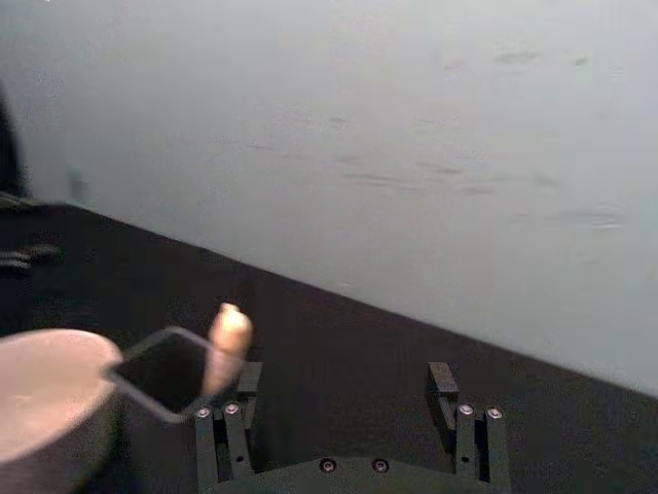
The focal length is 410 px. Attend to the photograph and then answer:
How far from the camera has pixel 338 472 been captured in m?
0.098

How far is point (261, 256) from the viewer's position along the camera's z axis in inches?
23.63

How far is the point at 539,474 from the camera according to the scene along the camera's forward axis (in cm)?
31.7

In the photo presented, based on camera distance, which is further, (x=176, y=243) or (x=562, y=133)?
(x=176, y=243)

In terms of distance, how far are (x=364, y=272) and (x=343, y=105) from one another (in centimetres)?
20.1

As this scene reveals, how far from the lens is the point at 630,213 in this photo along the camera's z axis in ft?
1.120

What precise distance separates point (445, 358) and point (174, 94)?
50.7 centimetres

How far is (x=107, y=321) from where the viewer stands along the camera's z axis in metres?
0.480

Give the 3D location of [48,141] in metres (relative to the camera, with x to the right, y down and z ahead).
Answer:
(-0.567, -0.216, 0.818)

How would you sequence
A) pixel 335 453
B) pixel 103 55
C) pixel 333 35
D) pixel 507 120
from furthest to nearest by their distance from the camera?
pixel 103 55 > pixel 333 35 > pixel 507 120 > pixel 335 453

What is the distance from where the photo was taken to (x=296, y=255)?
563 millimetres

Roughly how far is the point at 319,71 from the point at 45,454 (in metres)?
0.413

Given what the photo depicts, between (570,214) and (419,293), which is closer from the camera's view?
(570,214)

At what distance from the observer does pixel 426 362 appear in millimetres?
417

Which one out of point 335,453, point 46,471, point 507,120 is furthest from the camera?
point 507,120

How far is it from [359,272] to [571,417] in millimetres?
265

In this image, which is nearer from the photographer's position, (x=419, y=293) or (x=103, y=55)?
(x=419, y=293)

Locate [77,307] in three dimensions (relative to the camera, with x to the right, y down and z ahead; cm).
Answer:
(-31.4, 7.6, 50.6)

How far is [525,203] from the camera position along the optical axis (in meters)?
0.382

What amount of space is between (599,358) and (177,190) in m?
0.607

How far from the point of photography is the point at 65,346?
0.333 metres

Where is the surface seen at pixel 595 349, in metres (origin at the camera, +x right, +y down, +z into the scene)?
(0.265, 0.101, 0.395)

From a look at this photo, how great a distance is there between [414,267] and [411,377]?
0.128m
